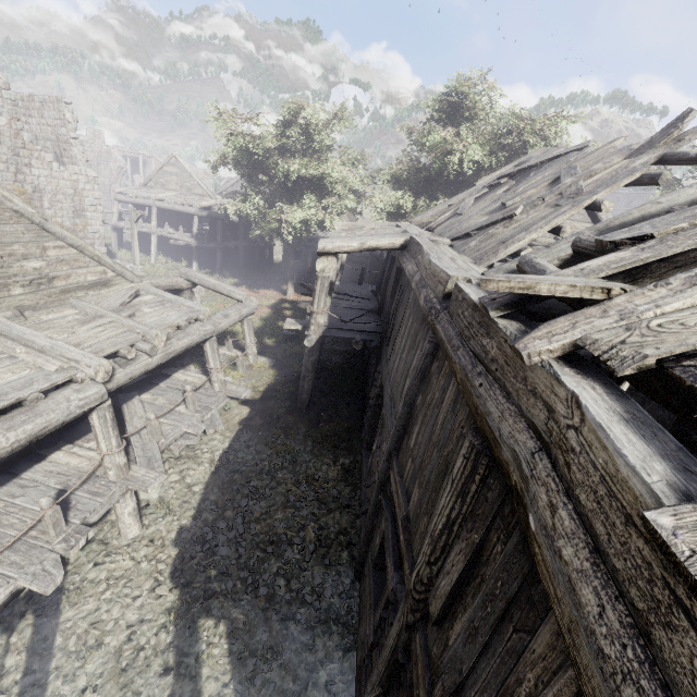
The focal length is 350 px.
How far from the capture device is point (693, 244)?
2.72 m

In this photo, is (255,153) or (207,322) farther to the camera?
(255,153)

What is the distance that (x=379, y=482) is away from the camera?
6098 mm

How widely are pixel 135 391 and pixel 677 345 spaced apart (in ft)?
39.5

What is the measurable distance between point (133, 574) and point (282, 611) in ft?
10.7

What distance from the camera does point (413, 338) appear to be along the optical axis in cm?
652

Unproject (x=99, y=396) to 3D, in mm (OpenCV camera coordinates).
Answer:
(-4722, 920, 6613)

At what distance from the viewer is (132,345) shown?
7.96 m

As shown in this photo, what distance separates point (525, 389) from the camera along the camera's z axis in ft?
8.04

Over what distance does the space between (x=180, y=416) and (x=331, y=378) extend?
5.05 metres

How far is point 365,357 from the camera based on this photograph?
1423 cm

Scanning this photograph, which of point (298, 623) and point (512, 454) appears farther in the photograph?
point (298, 623)

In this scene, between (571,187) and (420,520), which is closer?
(420,520)

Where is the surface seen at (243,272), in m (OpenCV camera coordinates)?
(-8.79, -6.33, 29.14)

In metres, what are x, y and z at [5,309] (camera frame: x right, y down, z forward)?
(-6.85, -0.77, 6.96)

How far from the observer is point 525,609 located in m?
2.03

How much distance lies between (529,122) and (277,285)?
1838cm

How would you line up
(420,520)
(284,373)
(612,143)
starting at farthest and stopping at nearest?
(284,373)
(612,143)
(420,520)

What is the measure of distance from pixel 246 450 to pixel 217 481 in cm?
125

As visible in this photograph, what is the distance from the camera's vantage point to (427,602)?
3.40m

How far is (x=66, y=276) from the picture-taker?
827 centimetres

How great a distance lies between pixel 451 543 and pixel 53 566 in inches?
257

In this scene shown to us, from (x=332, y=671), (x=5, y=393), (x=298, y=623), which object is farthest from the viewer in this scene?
(x=298, y=623)
